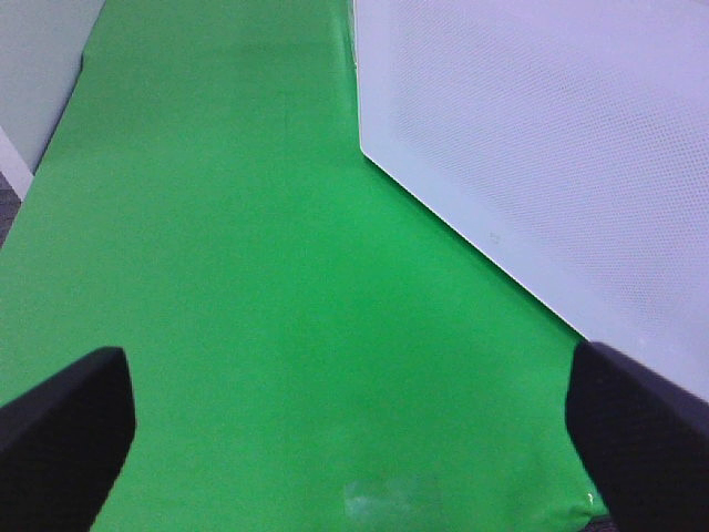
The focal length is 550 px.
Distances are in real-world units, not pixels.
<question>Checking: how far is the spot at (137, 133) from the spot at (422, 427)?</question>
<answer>45.7 centimeters</answer>
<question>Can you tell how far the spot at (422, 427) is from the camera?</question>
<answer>37.6 centimeters</answer>
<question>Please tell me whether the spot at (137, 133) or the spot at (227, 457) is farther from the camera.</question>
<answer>the spot at (137, 133)</answer>
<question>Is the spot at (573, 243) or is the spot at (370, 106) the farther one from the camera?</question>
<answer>the spot at (370, 106)</answer>
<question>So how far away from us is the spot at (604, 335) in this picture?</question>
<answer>39.0 centimeters</answer>
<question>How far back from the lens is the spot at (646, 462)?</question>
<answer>9.5 centimeters</answer>
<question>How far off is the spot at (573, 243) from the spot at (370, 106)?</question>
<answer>22.9 centimeters</answer>
